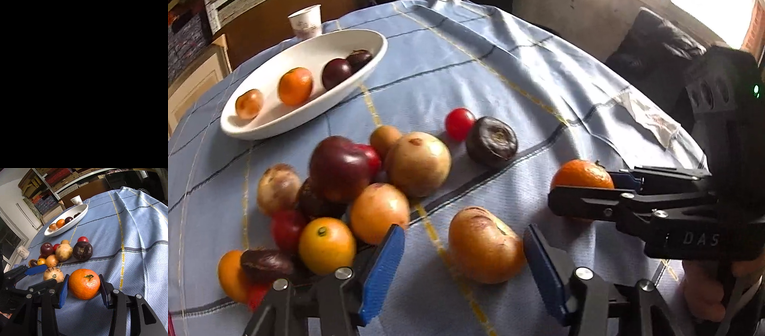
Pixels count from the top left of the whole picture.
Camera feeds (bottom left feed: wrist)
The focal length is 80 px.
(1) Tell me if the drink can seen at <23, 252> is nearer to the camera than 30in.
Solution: Yes
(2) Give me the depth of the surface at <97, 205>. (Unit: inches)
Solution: 14in
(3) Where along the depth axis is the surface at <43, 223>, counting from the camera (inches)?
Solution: 60in
